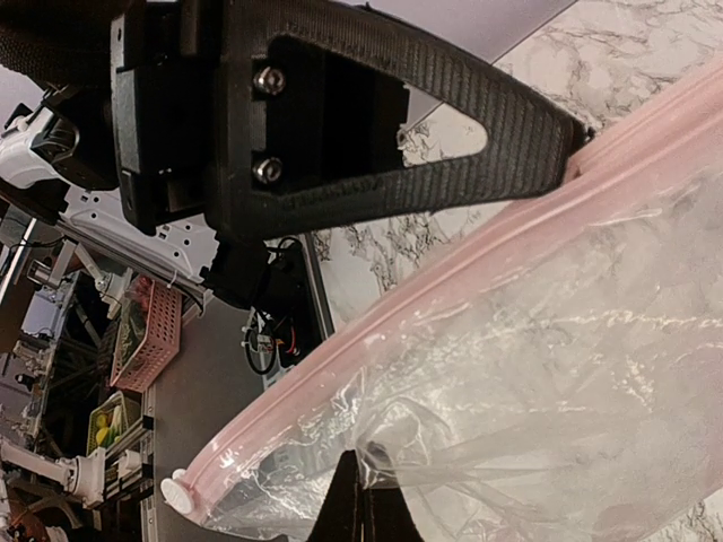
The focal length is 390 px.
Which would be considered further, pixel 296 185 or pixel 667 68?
pixel 667 68

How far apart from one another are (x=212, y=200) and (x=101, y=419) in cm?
159.4

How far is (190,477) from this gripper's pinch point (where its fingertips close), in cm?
6.8

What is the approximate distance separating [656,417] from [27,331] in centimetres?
375.9

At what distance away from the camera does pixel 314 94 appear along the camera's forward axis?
87 millimetres

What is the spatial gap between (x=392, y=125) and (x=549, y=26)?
21.27 inches

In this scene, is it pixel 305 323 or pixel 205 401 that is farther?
pixel 205 401

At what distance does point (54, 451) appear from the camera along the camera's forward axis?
2.10 meters

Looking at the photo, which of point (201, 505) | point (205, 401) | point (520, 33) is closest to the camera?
point (201, 505)

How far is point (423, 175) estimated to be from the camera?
0.07 m

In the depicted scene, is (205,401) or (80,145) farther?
(205,401)

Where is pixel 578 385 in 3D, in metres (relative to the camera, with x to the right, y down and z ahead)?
(0.179, 0.093, 0.264)

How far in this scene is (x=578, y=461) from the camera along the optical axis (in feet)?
0.78

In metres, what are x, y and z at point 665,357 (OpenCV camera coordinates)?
(0.235, 0.067, 0.221)

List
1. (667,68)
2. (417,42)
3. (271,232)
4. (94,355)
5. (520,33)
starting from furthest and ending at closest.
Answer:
1. (94,355)
2. (520,33)
3. (667,68)
4. (271,232)
5. (417,42)

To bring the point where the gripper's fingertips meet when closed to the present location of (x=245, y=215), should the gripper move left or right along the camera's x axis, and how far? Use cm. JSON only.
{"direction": "left", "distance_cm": 2.8}

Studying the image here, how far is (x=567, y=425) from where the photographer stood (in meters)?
0.26

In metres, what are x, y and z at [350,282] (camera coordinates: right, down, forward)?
(-0.002, 0.019, 0.497)

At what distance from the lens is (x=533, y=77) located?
435mm

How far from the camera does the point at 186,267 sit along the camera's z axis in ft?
1.42

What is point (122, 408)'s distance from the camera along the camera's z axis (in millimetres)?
1218

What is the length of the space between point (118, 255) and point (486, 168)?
760 millimetres

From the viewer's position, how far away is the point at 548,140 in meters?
0.06

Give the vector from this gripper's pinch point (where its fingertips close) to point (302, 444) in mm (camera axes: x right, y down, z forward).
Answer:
(-18, 8, 29)

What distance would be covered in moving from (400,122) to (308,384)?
0.283ft

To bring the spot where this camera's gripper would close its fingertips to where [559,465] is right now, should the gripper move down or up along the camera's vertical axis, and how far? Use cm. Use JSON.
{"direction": "down", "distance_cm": 10.2}

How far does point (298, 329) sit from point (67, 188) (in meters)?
0.34
